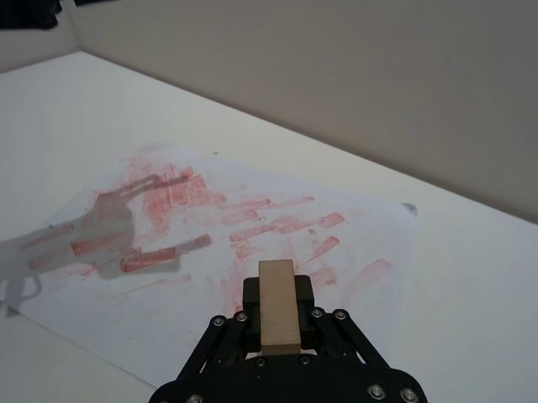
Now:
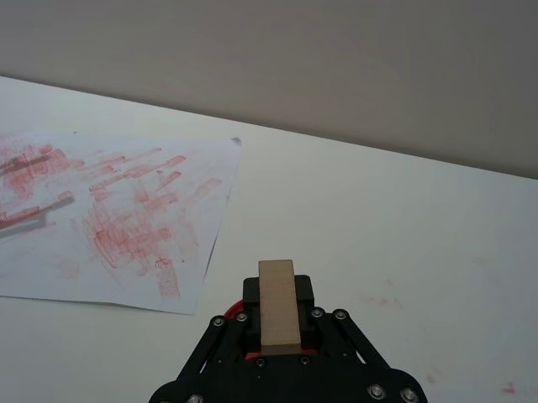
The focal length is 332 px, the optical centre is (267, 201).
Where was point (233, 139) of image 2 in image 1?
[405, 205]
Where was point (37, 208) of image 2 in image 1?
[173, 250]
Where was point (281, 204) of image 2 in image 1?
[482, 326]
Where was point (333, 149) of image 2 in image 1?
out of view
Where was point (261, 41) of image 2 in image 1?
[481, 89]
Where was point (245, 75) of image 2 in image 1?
[435, 125]
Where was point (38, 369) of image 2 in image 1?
out of view
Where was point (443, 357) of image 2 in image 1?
out of view
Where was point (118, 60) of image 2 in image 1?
[276, 81]
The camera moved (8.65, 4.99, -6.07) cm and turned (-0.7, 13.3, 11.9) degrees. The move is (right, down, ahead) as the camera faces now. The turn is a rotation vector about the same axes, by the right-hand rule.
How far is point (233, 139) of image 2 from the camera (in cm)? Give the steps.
In image 1: (405, 205)
Lens distortion: small
Corrected for the turn = (405, 205) rotated by (0.7, -13.3, -11.9) degrees = (319, 182)
Parallax in x = 319 − 233 = 86 px
Pixels from centre = 319 − 267 = 52 px
Depth = (focal length × move right − pixels from centre × move ahead) / parallax = (332 × 8.65 − 52 × (-6.07)) / 86 = (2871.8 − (-315.64)) / 86 = 3187.44 / 86 = 37.1 cm
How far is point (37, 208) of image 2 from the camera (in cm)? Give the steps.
In image 1: (173, 250)
Lens distortion: small
Corrected for the turn = (173, 250) rotated by (0.7, -13.3, -11.9) degrees = (97, 279)
Parallax in y = 279 − 208 = 71 px
Pixels from centre = 279 − 201 = 78 px
Depth = (focal length × move down − pixels from centre × move ahead) / parallax = (332 × 4.99 − 78 × (-6.07)) / 71 = (1656.68 − (-473.46)) / 71 = 2130.14 / 71 = 30.0 cm
